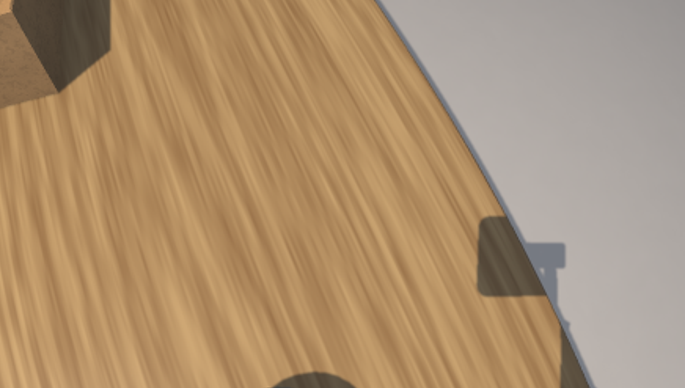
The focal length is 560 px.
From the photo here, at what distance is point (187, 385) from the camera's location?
180 mm

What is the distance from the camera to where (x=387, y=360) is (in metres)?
0.190

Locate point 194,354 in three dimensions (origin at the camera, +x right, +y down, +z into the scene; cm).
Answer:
(-5.2, 5.6, 18.5)

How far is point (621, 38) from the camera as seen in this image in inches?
46.26

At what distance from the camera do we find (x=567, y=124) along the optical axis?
3.413ft

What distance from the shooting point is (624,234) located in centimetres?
94.7

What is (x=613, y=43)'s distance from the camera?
1164mm

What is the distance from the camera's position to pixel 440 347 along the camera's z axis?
194 mm

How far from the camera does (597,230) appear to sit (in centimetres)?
94.5

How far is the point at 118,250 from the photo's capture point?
0.199 meters
